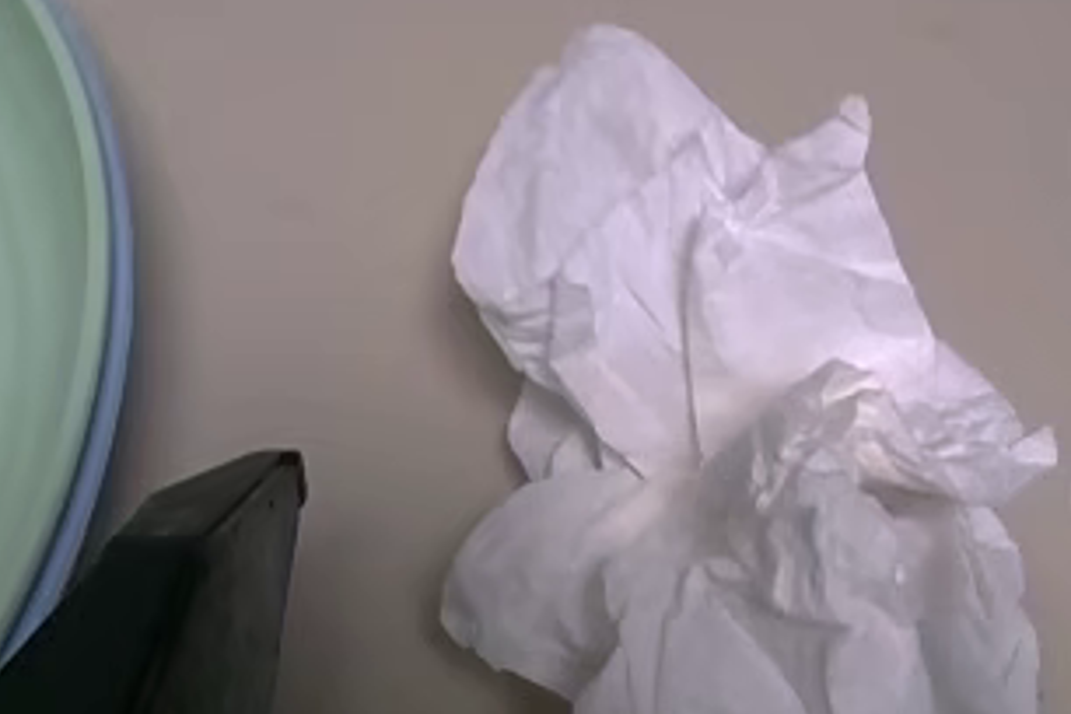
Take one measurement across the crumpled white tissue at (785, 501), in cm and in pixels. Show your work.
Real size ≈ 5.4 cm
Endpoints: (513, 491), (1000, 510)
Apparent size = √((1000 - 513)² + (510 - 491)²) = 487 px
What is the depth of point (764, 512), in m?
0.14
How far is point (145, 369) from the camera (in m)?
0.18
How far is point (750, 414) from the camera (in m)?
0.15
